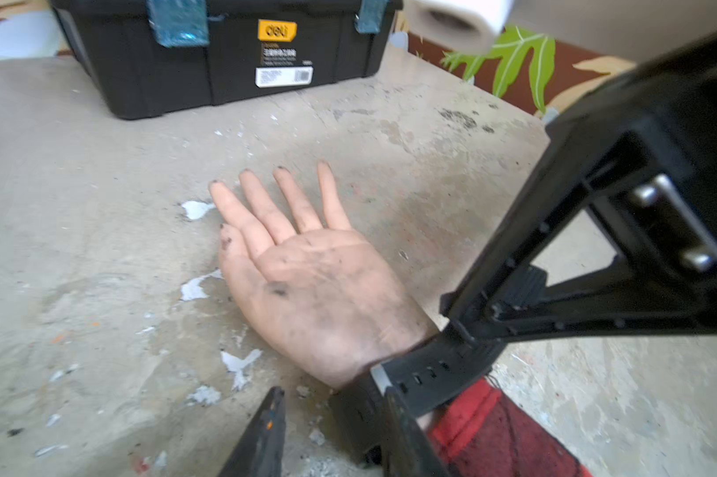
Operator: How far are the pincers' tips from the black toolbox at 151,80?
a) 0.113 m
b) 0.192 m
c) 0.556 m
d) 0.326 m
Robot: d
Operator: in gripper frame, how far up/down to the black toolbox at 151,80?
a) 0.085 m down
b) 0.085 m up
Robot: b
